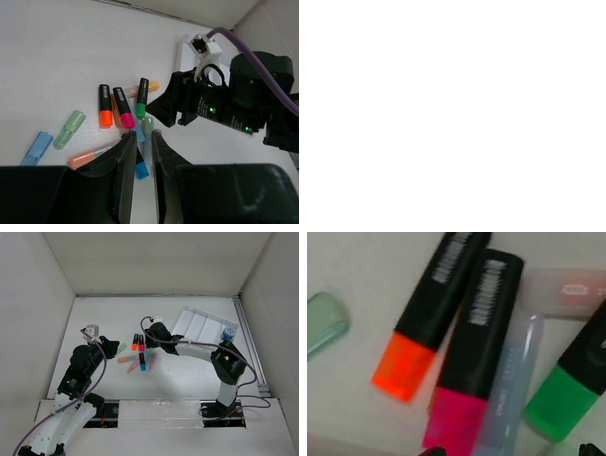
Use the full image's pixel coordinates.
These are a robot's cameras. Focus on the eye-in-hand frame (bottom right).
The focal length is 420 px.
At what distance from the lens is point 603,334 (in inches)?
7.25

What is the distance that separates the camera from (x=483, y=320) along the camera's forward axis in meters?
0.204

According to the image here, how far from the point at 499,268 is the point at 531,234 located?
0.036 metres

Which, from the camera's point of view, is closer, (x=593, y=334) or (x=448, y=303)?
(x=593, y=334)

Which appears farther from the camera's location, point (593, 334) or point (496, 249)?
point (496, 249)

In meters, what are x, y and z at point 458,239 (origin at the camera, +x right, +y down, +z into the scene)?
(0.002, -0.054, 0.230)

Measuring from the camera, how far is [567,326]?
0.215m

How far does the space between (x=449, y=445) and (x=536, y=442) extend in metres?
0.046

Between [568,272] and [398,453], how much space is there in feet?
0.449

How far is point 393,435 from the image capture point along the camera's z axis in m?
0.242

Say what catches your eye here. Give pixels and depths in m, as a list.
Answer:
- pale blue highlighter (499,430): 0.206 m

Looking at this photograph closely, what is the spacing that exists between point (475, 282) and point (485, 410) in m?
0.063

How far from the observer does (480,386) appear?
0.658ft

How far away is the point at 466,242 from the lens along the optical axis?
0.228 meters

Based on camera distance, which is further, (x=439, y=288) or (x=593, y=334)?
(x=439, y=288)

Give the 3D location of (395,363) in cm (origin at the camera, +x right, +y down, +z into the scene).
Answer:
(-3.2, 1.1, 23.2)

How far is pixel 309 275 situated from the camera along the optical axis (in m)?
0.278

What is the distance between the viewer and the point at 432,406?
0.210 m
